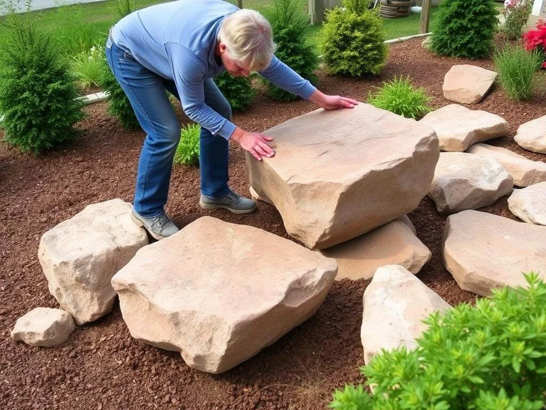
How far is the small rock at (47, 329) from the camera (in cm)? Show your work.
Edge pixels: (14, 324), (75, 329)
Actual size ≈ 35.4 cm
Apparent size = √((75 - 14)² + (329 - 324)²) = 61 px
Focal length ≈ 510 px
Depth = focal length · actual size / apparent size = 510 · 35.4 / 61 = 296.0 cm
